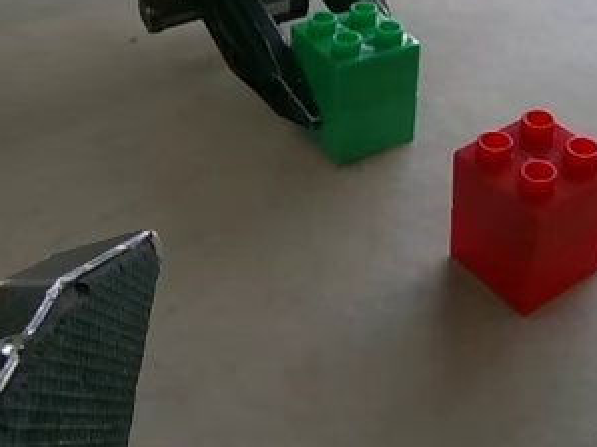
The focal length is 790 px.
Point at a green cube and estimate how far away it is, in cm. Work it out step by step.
Pixel: (361, 59)
Edge pixels: (348, 13), (381, 151)
Apparent size = √((381 - 348)² + (151 - 13)²) = 142 px
True size ≈ 4.6 cm
Depth = focal length × true size / apparent size = 790 × 4.6 / 142 = 25.6 cm
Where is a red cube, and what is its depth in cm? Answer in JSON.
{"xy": [533, 185], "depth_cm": 18.6}
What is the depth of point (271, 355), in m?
0.20
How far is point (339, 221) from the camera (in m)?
0.24
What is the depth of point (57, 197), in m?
0.25
